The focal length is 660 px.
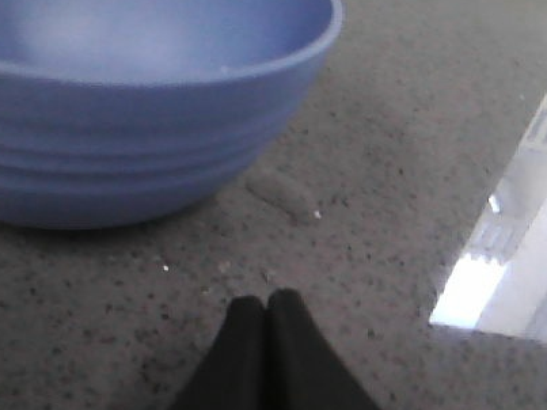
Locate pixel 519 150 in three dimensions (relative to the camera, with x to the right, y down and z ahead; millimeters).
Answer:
(114, -26, 309)

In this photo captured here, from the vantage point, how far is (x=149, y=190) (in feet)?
0.54

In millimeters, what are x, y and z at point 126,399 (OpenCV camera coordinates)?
(-35, 46, 160)

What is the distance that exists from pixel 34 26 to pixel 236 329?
0.17 m

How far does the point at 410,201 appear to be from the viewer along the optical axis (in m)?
0.25

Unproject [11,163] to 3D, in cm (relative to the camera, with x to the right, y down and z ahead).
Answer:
(-5.6, -0.9, 14.3)

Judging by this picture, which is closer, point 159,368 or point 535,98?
point 159,368

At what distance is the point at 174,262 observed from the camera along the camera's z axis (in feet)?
0.65

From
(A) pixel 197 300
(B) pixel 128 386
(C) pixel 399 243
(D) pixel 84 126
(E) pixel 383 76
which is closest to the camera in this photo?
(D) pixel 84 126

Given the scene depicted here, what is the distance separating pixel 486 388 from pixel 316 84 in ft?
0.56

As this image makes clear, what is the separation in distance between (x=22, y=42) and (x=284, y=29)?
3.54 inches

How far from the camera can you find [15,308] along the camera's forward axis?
17.3cm

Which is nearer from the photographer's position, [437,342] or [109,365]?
[109,365]

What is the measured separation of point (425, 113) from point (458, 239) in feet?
0.32

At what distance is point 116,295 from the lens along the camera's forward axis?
0.18 metres

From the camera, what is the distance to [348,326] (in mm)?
195

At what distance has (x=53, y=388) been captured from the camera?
0.16 m

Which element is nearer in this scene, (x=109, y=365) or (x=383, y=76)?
(x=109, y=365)

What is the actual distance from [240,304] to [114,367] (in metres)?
0.07

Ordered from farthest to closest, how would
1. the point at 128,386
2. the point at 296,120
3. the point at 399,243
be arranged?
the point at 296,120 > the point at 399,243 > the point at 128,386

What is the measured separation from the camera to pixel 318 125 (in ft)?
0.94

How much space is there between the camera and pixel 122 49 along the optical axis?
0.24m

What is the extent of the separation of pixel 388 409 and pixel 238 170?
0.07 metres
